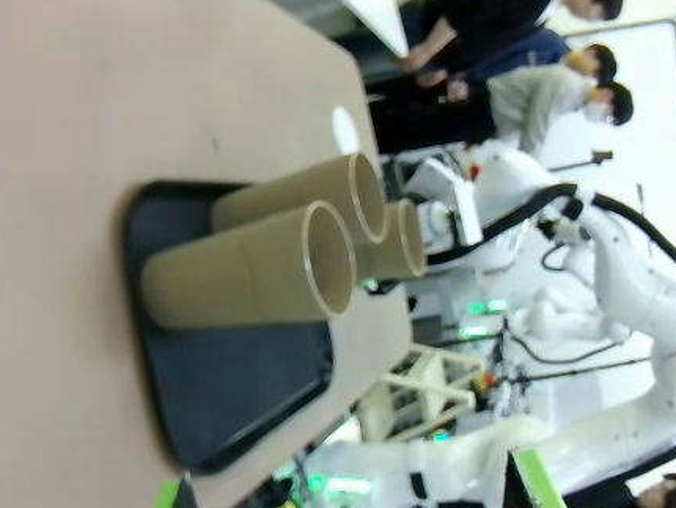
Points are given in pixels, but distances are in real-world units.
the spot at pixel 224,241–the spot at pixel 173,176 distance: 0.134 meters
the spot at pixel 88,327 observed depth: 0.392 meters
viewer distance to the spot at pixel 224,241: 0.419 meters
